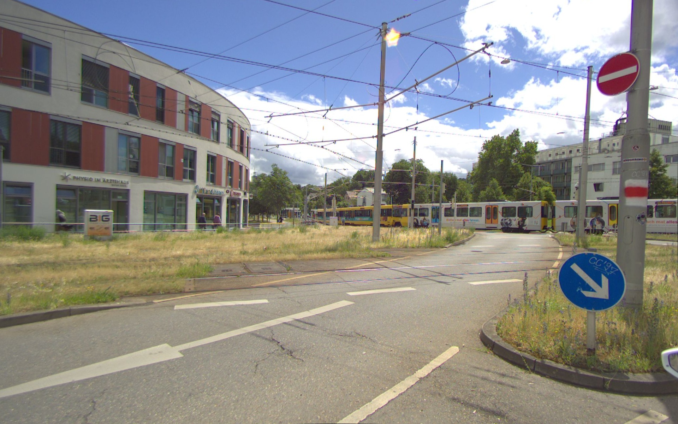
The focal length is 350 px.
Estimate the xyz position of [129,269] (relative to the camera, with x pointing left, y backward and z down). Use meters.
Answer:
(5.24, -8.59, 1.29)

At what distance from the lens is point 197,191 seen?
101ft

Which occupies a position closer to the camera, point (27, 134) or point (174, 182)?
point (27, 134)

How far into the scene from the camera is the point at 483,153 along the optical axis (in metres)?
77.5

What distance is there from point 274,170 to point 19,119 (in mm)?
27836

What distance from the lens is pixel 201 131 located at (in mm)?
31181

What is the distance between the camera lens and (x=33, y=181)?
19.9 meters

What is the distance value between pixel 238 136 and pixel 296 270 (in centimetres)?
3434

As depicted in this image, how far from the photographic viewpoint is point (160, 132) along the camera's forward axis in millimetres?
26732

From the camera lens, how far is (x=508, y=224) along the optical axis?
3946cm

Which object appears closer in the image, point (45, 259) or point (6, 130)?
point (45, 259)

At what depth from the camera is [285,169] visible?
4683 centimetres

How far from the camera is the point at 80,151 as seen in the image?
21812 millimetres

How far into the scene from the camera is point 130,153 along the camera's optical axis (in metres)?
24.9

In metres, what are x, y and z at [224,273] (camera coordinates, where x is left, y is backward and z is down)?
(2.79, -8.26, 1.35)

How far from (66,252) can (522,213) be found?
3934 cm

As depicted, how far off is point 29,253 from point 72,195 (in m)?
13.0

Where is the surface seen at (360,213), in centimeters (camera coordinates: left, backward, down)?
(-326, -6026, -10)

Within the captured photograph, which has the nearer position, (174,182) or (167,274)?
(167,274)

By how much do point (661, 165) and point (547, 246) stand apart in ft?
190

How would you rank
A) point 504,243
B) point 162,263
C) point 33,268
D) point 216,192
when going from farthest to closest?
point 216,192, point 504,243, point 162,263, point 33,268

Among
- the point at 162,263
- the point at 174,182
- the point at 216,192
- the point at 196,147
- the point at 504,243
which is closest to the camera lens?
the point at 162,263

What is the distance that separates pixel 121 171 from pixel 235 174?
15.2m
